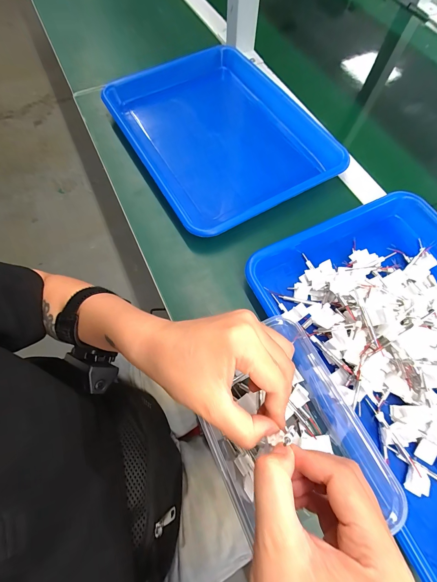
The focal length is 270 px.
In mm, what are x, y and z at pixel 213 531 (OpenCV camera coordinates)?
(-6, 310, 345)

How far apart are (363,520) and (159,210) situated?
355mm

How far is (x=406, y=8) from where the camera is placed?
594 mm

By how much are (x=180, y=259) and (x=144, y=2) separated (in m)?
0.760

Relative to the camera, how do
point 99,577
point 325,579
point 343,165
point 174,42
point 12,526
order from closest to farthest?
1. point 325,579
2. point 12,526
3. point 99,577
4. point 343,165
5. point 174,42

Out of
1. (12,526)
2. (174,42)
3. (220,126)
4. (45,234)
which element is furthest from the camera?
(45,234)

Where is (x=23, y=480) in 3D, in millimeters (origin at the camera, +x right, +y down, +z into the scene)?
(-130, 126, 178)

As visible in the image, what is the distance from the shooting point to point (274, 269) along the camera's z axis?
12.65 inches

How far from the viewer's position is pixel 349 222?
0.331 meters

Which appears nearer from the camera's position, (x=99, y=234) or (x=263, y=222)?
(x=263, y=222)

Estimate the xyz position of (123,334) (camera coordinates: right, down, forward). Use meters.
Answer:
(-0.076, 0.035, 0.213)

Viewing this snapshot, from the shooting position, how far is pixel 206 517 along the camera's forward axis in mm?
351

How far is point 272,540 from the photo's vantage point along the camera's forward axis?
0.133 metres

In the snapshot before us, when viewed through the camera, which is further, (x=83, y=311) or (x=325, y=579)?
(x=83, y=311)

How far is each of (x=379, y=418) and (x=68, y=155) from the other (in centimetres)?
163.4

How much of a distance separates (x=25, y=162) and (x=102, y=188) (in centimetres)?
53.1

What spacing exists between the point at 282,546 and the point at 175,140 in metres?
0.465

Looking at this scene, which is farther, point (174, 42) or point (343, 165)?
point (174, 42)

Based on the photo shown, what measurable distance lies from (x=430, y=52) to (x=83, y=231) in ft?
4.213

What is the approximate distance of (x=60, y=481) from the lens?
0.666ft

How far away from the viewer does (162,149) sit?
1.330 feet

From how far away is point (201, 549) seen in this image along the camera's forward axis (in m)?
0.336

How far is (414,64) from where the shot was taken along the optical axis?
2.263ft
